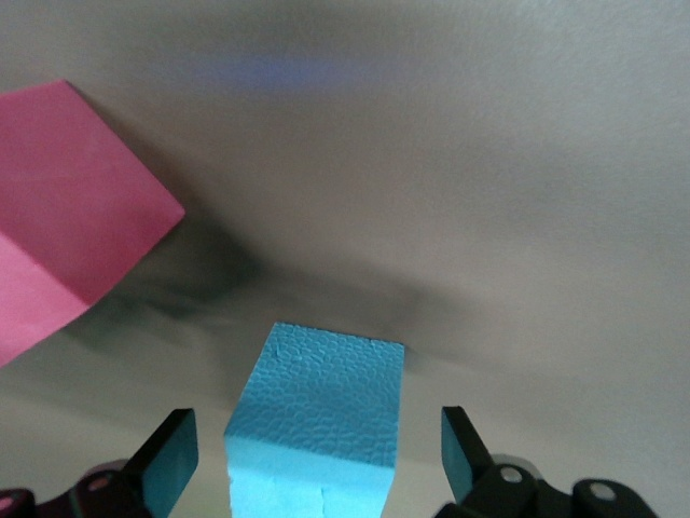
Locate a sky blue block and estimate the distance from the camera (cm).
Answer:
(318, 414), 14.1 cm

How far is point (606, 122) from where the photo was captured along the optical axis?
0.393ft

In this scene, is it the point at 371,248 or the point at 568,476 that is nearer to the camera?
the point at 371,248

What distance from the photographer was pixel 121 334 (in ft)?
0.669

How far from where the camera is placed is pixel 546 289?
6.02 inches

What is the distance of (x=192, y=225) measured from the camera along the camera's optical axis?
0.532ft

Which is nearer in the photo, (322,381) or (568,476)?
(322,381)

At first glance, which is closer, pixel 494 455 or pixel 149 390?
pixel 494 455

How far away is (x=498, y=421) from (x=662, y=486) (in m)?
0.090

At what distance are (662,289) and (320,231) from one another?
0.123m

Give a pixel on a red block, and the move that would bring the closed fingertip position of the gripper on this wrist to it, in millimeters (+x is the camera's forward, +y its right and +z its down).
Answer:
(65,216), offset (-45, -70, -73)

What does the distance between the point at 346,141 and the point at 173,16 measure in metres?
0.063

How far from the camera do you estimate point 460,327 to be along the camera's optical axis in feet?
0.554

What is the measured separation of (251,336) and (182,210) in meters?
0.065

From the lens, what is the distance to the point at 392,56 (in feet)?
0.391

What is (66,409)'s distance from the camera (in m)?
0.250

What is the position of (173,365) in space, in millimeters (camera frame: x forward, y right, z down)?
(211, -88, 53)

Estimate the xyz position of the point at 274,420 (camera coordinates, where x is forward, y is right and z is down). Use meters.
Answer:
(0.137, -0.024, 0.053)

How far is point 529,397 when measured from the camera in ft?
0.603
